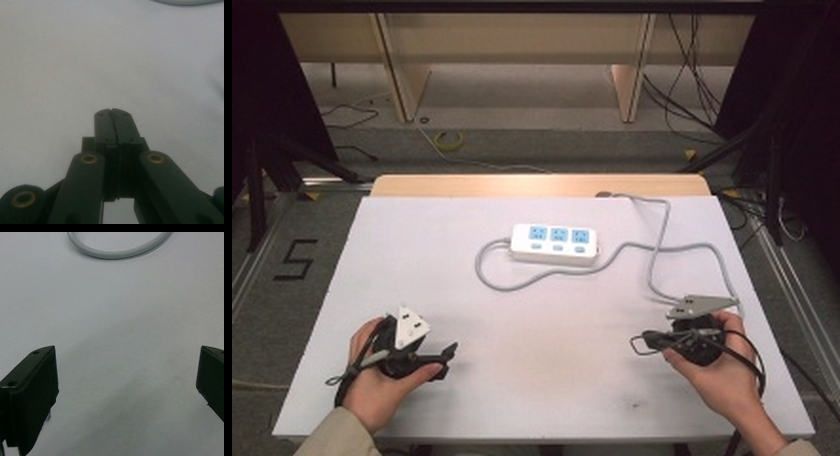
Please compare the spot at (95, 150) and the spot at (86, 185) and say which is nearer to the camera.
Options: the spot at (86, 185) | the spot at (95, 150)
-> the spot at (86, 185)
Which is closer: the spot at (102, 125), the spot at (46, 62)?
Options: the spot at (46, 62) | the spot at (102, 125)
-> the spot at (102, 125)
The spot at (95, 150) to the spot at (59, 207), how far?
Options: 3.5 cm | 2.3 cm
-> 3.5 cm
